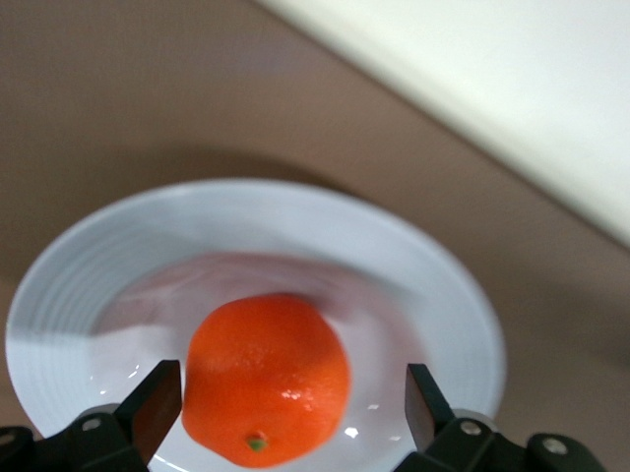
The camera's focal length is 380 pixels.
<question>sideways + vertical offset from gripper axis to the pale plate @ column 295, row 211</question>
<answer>right by 0.2 cm, up by 7.4 cm</answer>
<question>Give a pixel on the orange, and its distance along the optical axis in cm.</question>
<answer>column 267, row 379, 13.9 cm</answer>
